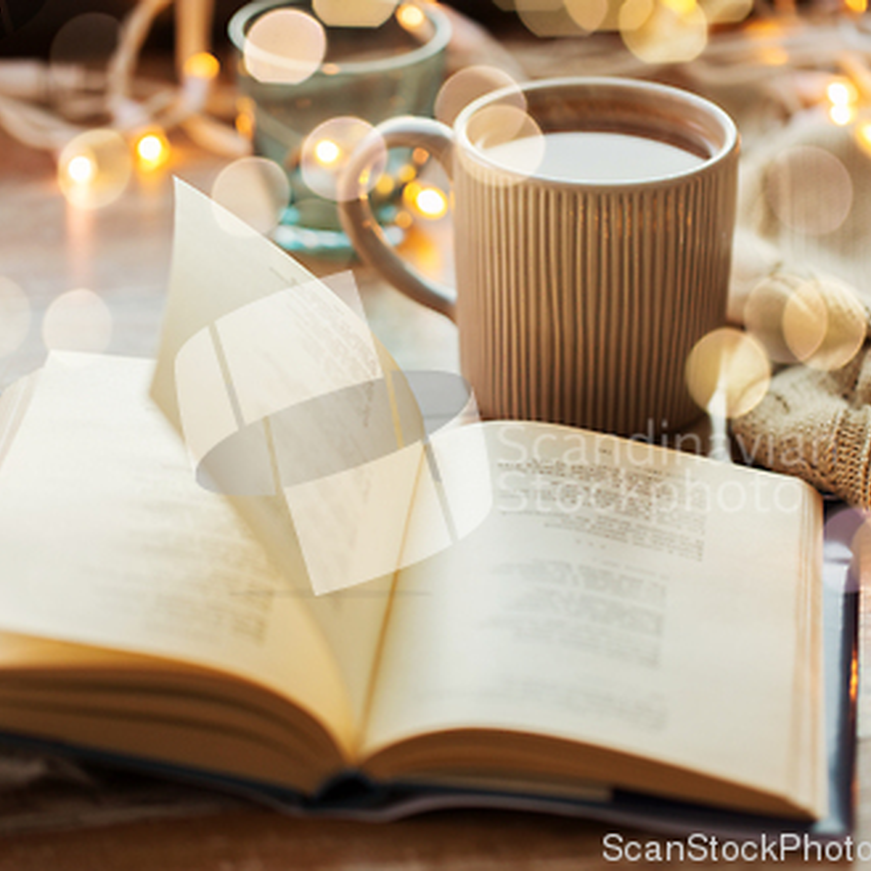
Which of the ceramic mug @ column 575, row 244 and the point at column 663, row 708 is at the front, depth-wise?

point at column 663, row 708

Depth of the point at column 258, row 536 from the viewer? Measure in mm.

384

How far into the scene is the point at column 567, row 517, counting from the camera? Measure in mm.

421

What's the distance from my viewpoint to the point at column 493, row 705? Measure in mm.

367

